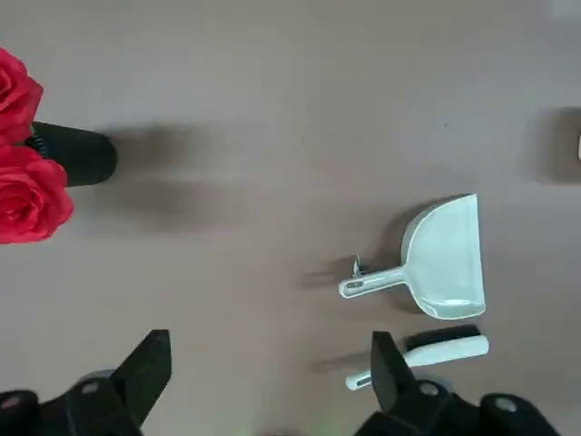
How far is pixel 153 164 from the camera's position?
2.092 feet

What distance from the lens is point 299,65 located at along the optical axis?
0.61 m

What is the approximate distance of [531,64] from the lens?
620mm

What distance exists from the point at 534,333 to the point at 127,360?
818mm

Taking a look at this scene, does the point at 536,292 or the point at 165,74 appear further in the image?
the point at 536,292

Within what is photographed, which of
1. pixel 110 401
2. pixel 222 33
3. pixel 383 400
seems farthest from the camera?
pixel 222 33

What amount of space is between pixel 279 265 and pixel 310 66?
14.33 inches

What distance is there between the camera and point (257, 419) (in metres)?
0.72

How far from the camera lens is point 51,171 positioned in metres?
0.34

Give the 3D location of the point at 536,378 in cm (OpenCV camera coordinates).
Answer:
(50.1, 31.9, 71.7)

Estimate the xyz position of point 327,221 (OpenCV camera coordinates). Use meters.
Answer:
(0.066, -0.004, 0.659)

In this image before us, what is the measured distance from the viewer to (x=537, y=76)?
624mm

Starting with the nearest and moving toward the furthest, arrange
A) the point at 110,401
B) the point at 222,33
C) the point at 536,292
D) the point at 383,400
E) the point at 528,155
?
the point at 110,401
the point at 383,400
the point at 222,33
the point at 528,155
the point at 536,292

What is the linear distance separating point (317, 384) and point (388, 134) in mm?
508

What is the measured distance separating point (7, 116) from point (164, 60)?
0.38m

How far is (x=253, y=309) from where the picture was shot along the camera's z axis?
68.3cm

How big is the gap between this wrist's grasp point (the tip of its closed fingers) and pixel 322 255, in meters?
0.52

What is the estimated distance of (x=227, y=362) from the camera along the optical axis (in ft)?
2.30

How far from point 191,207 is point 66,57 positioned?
1.092 ft

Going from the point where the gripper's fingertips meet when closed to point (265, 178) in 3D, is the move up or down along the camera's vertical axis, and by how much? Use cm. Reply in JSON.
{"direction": "up", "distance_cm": 13.2}

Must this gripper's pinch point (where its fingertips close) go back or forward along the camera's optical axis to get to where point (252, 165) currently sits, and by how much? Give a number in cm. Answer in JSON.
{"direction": "forward", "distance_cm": 48.5}

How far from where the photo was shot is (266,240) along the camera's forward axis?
66.3 cm

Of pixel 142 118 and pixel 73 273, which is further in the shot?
pixel 73 273

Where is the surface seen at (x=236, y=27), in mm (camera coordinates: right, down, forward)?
(-96, -337, 603)

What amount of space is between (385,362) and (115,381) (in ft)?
0.28

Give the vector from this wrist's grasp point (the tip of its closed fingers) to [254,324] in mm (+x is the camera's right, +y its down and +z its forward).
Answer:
(-65, 148, 533)

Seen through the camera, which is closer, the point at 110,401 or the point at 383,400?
the point at 110,401
